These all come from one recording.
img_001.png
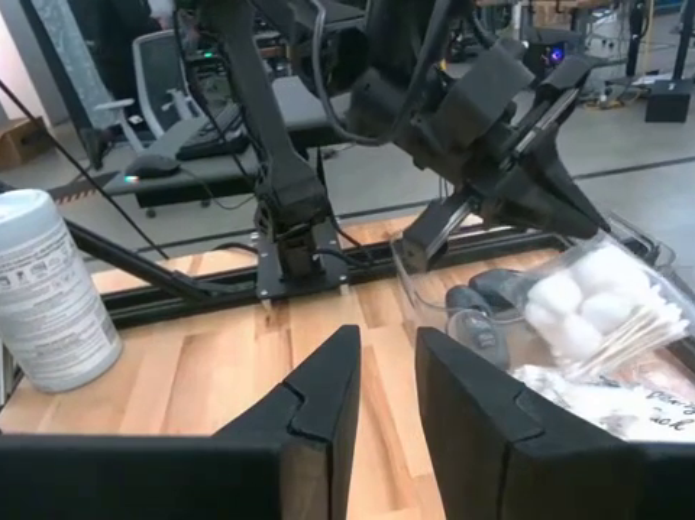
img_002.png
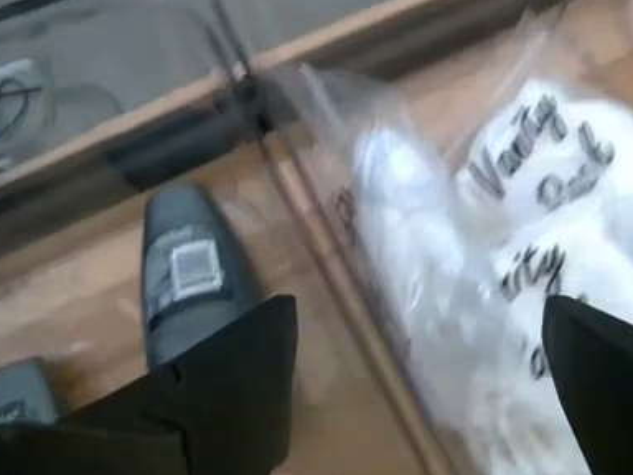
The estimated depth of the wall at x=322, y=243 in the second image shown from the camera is 0.7 ft.
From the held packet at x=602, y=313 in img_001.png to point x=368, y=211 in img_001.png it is 8.6 ft.
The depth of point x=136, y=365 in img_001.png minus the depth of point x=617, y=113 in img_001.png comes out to -11.3 ft.
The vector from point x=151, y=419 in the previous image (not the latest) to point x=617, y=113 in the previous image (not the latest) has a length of 15.0 ft.
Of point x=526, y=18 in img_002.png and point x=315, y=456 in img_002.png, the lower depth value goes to point x=315, y=456 in img_002.png.
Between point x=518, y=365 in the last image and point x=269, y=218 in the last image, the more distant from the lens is point x=269, y=218 in the last image.
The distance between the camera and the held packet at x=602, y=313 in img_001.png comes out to 1.1 ft.
